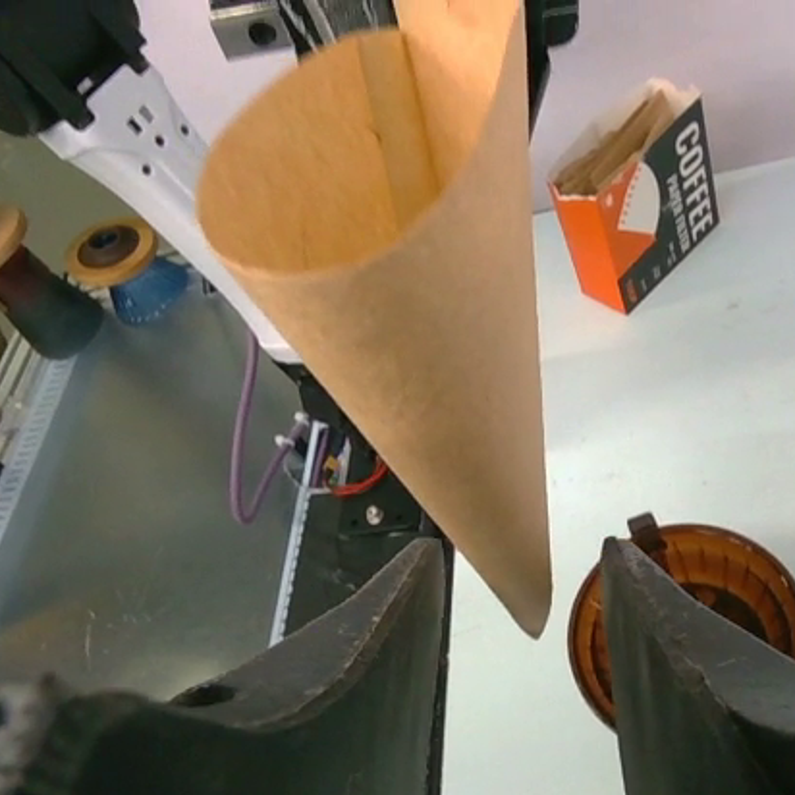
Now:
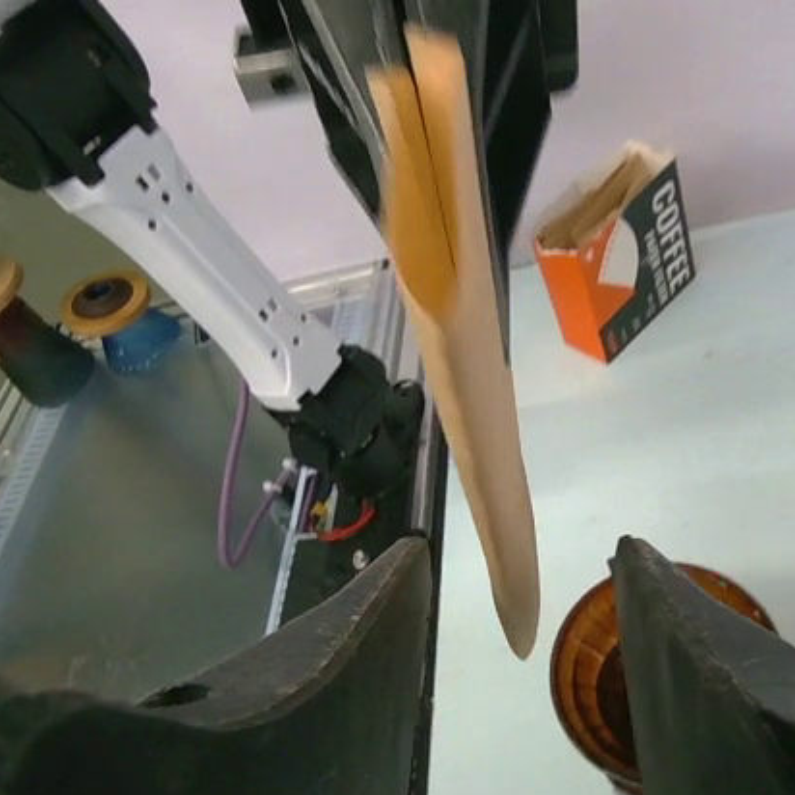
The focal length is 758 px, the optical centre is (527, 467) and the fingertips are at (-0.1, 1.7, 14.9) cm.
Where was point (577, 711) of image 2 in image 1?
[595, 673]
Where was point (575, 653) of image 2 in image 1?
[595, 615]
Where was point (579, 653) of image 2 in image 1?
[599, 615]
